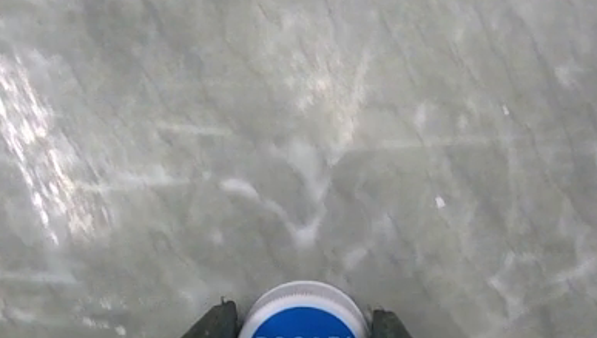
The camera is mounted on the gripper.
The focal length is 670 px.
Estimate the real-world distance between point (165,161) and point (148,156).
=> roughly 0.4 cm
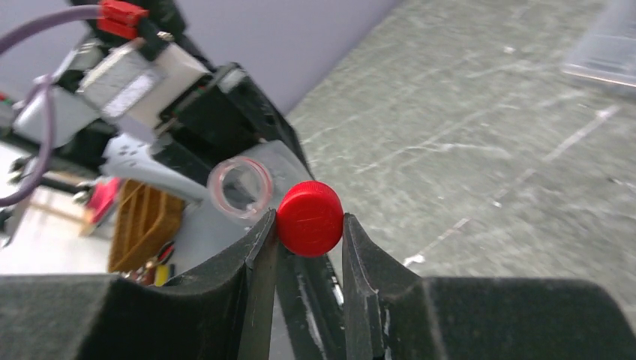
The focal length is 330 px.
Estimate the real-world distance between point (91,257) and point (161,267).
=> roughly 262.8 cm
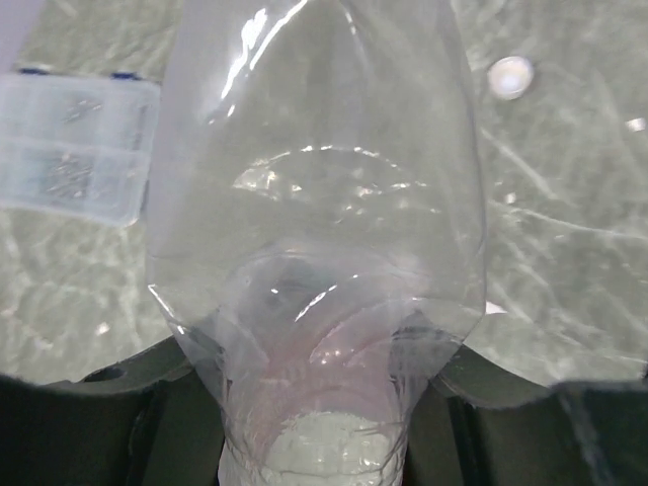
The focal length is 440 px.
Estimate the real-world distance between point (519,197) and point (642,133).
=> roughly 10.1 cm
